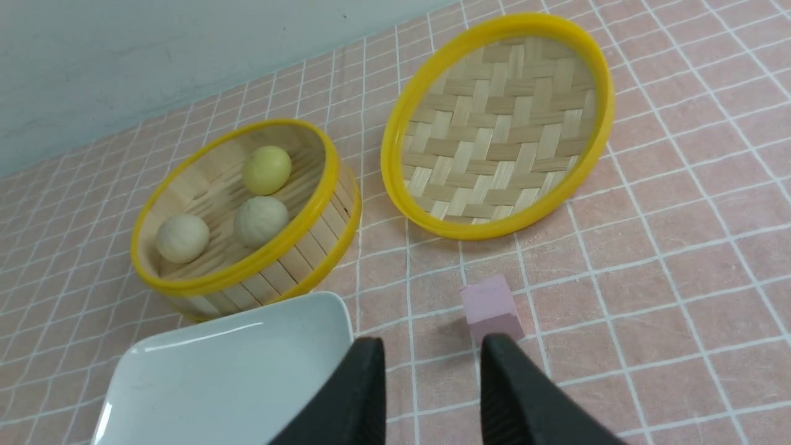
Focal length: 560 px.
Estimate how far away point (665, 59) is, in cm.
54.2
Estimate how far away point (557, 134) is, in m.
0.476
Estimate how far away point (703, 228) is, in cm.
40.9
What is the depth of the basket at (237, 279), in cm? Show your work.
Physical size ~ 20.2 cm
Edge pixels: (154, 288), (340, 162)
Size in pixels = sqrt((340 - 154)**2 + (288 - 162)**2) = 225 px
Depth = focal length * physical size / size in pixels = 560 * 20.2 / 225 = 50.3 cm
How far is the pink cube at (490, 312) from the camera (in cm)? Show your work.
Physical size ~ 3.5 cm
Edge pixels: (467, 320), (515, 305)
Size in pixels = sqrt((515 - 467)**2 + (320 - 305)**2) = 50 px
Depth = focal length * physical size / size in pixels = 560 * 3.5 / 50 = 39.2 cm
